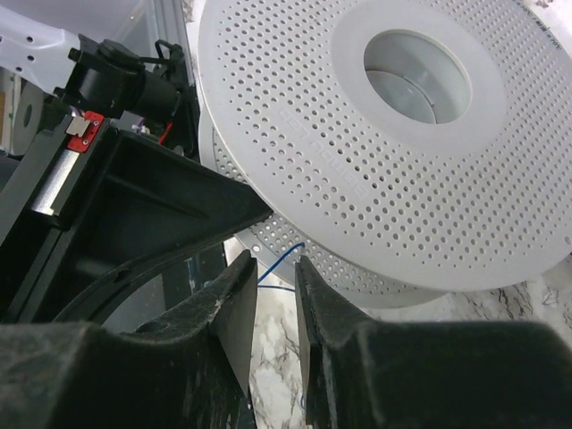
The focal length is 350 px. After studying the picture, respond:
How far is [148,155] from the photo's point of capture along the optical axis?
166 mm

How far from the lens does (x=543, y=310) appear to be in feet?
0.703

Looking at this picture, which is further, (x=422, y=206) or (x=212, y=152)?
(x=212, y=152)

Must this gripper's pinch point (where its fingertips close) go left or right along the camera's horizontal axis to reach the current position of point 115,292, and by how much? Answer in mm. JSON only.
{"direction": "left", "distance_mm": 72}

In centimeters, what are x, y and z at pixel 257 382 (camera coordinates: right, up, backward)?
(-3.1, -16.6, -35.0)

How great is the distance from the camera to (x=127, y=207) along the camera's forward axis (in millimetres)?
161

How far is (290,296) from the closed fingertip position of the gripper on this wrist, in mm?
198

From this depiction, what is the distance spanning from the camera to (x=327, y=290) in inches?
4.02

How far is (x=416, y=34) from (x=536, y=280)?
167 millimetres

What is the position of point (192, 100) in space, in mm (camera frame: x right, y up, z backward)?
(-136, 164, -493)

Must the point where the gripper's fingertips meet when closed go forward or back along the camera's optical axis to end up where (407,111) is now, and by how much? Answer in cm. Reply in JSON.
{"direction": "forward", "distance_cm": 2.9}

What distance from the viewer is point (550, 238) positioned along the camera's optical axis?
141 mm

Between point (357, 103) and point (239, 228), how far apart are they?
80mm

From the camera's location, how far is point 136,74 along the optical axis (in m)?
0.428

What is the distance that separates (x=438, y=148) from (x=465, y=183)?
0.058 feet

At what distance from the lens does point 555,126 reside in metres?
0.164

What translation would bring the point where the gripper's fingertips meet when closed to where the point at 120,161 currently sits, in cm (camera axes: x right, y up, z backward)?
(-7.1, 4.5, -1.0)

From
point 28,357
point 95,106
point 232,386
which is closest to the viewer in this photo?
point 28,357

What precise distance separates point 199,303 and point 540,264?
0.130 m

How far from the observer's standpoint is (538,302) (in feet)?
0.710

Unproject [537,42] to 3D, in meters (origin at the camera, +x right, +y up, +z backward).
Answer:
(0.134, 0.094, -0.187)

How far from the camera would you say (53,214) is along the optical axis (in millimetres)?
132

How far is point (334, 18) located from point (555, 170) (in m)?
0.120

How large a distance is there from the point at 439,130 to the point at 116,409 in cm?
14.8

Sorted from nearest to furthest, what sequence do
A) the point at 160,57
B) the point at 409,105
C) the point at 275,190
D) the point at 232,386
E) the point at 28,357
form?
the point at 28,357 → the point at 232,386 → the point at 275,190 → the point at 409,105 → the point at 160,57

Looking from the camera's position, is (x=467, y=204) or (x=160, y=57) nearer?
(x=467, y=204)

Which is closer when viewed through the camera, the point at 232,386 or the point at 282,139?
the point at 232,386
